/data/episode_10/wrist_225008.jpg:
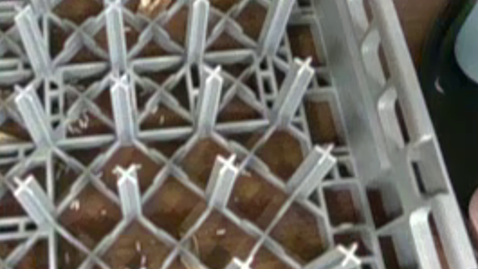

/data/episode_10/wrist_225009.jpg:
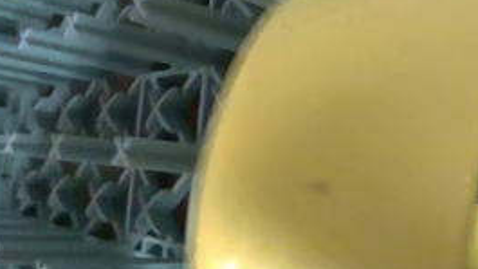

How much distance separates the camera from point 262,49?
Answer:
110 mm
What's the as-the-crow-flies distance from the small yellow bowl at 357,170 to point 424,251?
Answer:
14 mm
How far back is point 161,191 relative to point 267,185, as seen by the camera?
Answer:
225 mm
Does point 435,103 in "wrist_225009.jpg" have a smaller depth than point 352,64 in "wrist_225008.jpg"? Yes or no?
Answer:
yes
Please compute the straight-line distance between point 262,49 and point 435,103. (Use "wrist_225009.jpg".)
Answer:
35 mm
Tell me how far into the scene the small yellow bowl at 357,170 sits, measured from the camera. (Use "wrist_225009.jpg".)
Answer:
89 mm
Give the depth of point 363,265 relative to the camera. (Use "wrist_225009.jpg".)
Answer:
87 mm
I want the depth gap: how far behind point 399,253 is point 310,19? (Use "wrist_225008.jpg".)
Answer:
72 mm
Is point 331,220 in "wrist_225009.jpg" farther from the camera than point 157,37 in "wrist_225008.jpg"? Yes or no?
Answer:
no
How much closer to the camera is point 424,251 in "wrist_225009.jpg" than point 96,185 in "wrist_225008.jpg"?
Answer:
295 mm
